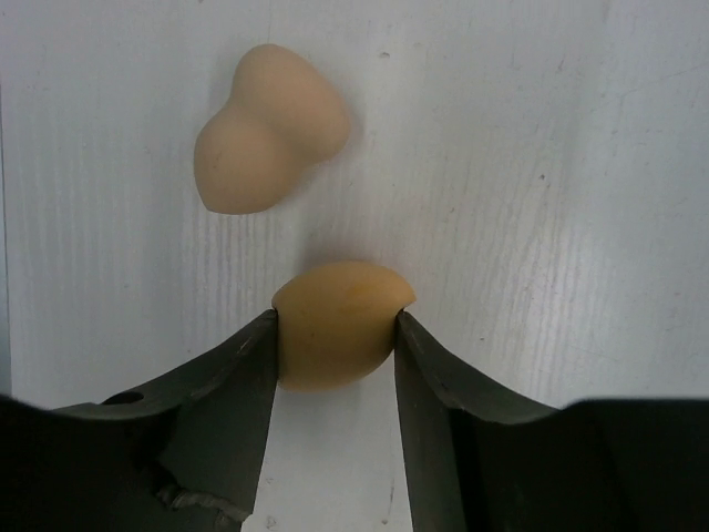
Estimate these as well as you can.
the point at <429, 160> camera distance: 15.8 centimeters
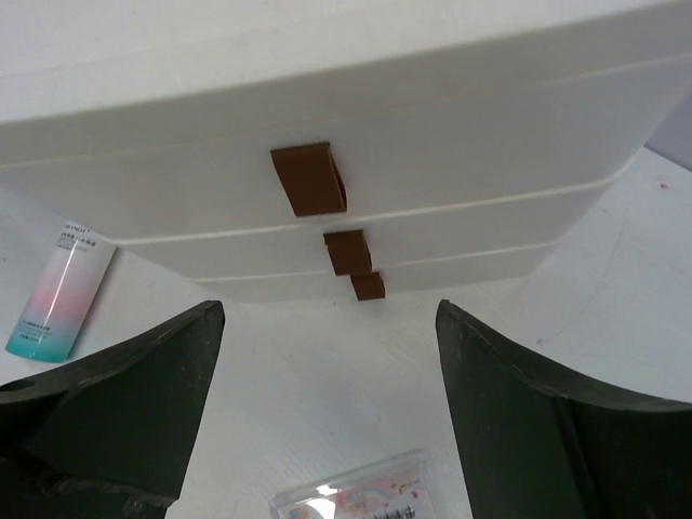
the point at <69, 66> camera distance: 12.0 centimeters
